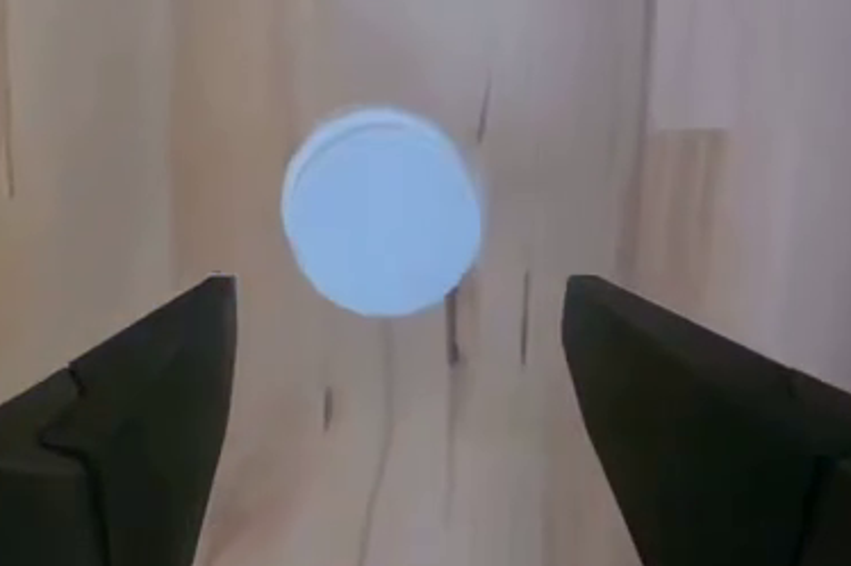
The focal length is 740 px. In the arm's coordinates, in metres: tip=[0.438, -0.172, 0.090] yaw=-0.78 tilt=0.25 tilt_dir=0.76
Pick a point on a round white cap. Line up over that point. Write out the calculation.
Round white cap: at (381, 212)
Going straight down, the gripper lands at: (391, 263)
Gap right in the picture ~ -0.002 m
Gap up in the picture ~ 0.009 m
Picture right, in the arm's axes = (cos(yaw), sin(yaw)) = (cos(-0.78), sin(-0.78)) = (0.711, -0.703)
Picture up, in the arm's axes = (-sin(yaw), cos(yaw)) = (0.703, 0.711)
Move = gap right * picture right + gap up * picture up = -0.002 * (0.711, -0.703) + 0.009 * (0.703, 0.711) = (0.005, 0.008) m
New position = tip + move = (0.438, -0.172) + (0.005, 0.008) = (0.443, -0.164) m
Distance to move = sqrt(0.005**2 + 0.008**2) = 0.009 m
Already lined up (within 0.02 m)? 0.009 < 0.02, so yes
